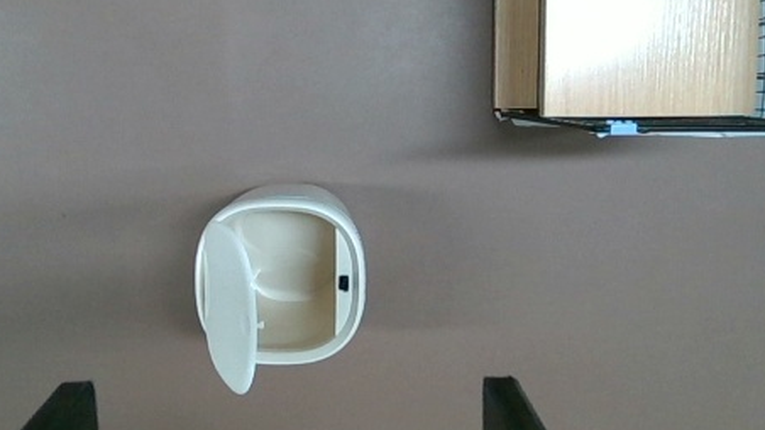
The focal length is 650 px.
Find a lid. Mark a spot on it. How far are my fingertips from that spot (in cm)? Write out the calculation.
Where the fingertips would meet: pixel (296, 373), depth ≈ 15.5 cm
Lid: pixel (231, 317), depth ≈ 50.9 cm
Ahead = object depth - fingertip depth = 50.9 - 15.5 = 35.4 cm
Right of the fingertips ≈ -7.3 cm
Down from the fingertips ≈ 7.8 cm
Total distance = √(ahead² + right² + down²) = √(35.4² + (-7.3)² + 7.8²) = 37.0 cm
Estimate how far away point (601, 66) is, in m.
0.469
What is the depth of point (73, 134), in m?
0.636
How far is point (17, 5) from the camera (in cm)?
62.5
